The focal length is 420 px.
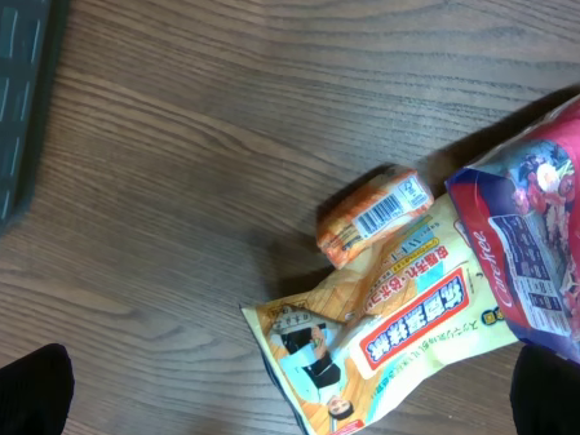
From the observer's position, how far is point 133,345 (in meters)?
0.34

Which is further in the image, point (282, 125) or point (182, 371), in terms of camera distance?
point (182, 371)

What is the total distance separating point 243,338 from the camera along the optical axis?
1.085 feet

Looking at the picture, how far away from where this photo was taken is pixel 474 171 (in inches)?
9.14

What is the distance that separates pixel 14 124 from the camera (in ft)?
0.84

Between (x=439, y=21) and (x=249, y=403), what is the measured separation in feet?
1.05

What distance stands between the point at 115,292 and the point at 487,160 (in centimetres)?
28.2

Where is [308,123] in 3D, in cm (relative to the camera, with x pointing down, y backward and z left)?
(-6.6, -29.7, -1.3)

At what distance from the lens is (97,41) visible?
29.5 cm

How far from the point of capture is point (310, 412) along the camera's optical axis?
282 mm

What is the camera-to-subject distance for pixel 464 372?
12.81 inches

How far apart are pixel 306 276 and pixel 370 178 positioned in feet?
0.28

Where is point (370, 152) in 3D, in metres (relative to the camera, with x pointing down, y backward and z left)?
(-0.046, -0.299, -0.057)

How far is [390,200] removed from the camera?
0.25 meters

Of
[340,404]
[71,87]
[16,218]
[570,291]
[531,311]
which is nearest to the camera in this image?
[570,291]

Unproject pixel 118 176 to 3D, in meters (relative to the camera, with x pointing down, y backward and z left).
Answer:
(-0.031, -0.312, 0.129)

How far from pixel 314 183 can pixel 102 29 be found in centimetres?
18.5

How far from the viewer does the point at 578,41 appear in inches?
10.94

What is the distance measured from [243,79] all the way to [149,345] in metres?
0.22

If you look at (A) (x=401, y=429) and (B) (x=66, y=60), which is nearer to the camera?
(B) (x=66, y=60)

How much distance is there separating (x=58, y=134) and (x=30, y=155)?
0.03 meters

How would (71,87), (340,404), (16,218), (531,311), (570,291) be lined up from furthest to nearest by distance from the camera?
(16,218) → (71,87) → (340,404) → (531,311) → (570,291)

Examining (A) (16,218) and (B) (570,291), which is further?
(A) (16,218)
